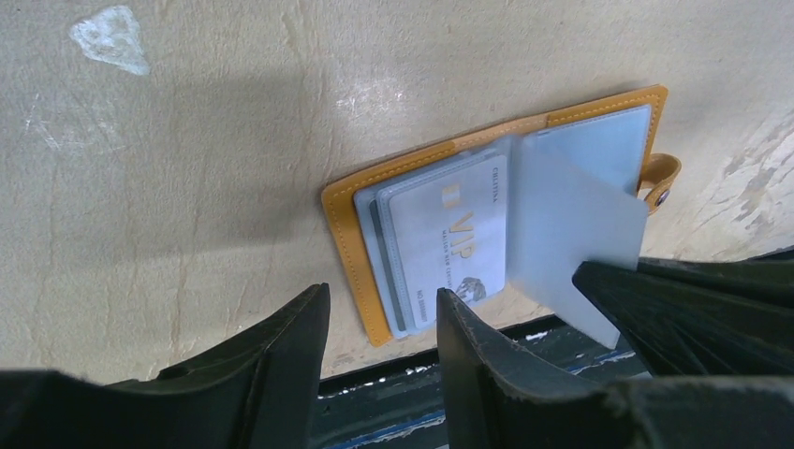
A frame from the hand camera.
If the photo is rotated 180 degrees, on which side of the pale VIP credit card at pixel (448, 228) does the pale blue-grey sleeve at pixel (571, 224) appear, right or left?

Left.

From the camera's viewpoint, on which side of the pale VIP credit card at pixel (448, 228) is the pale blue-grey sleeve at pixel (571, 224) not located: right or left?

Left.

